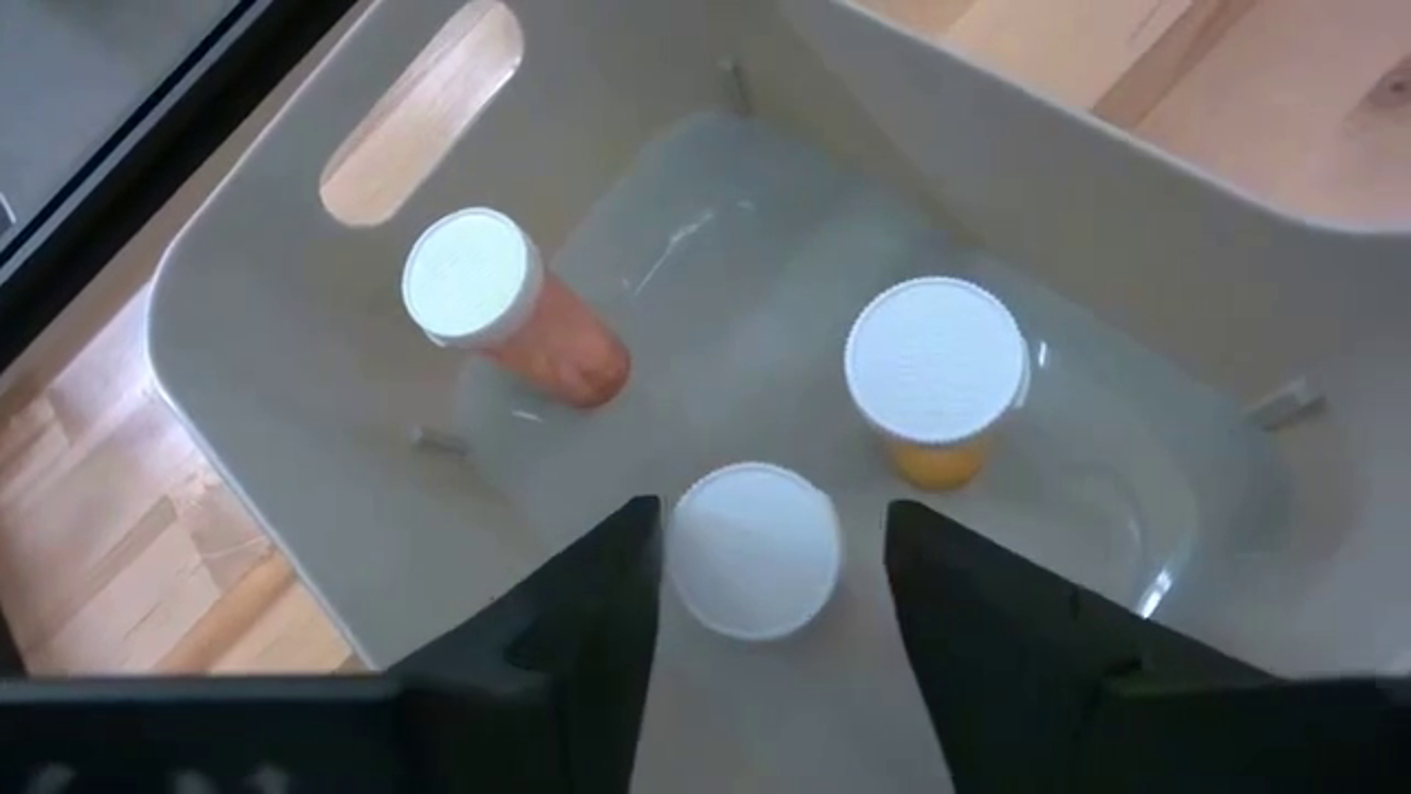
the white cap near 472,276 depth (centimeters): 13.6
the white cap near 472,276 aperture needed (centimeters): 2.7
